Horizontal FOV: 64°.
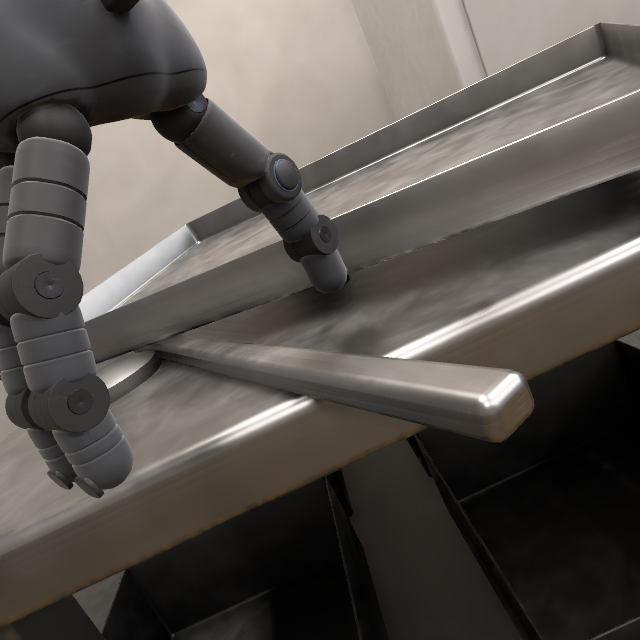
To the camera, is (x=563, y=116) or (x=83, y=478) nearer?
(x=83, y=478)

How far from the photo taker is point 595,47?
2.110 ft

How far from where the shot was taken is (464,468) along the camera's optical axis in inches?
38.71

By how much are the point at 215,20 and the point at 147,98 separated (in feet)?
10.836

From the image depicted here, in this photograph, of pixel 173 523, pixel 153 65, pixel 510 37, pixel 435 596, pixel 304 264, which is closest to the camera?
pixel 153 65

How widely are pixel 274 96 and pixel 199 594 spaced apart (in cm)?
287.9

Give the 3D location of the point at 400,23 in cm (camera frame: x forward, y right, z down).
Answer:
(215.2, 34.0, -125.2)

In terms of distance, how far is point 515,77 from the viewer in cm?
68.3

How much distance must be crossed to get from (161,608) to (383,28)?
2430 mm

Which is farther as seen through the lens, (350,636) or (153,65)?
(350,636)

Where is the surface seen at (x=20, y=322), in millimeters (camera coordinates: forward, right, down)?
(172, -101, 1)

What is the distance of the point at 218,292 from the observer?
425 millimetres

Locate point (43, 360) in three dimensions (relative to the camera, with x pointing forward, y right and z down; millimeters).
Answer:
(173, -94, 14)

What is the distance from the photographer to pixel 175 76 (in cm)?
22.4

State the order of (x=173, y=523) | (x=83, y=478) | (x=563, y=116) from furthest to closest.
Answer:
(x=563, y=116), (x=173, y=523), (x=83, y=478)

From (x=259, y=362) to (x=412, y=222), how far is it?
146 millimetres

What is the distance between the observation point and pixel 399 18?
2.138 metres

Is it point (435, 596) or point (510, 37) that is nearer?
point (435, 596)

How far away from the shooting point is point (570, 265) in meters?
0.271

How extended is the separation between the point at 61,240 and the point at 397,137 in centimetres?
66.7

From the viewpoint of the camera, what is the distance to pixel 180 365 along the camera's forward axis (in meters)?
0.440

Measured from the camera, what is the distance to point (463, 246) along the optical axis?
1.302 ft

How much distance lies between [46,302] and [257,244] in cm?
49.5
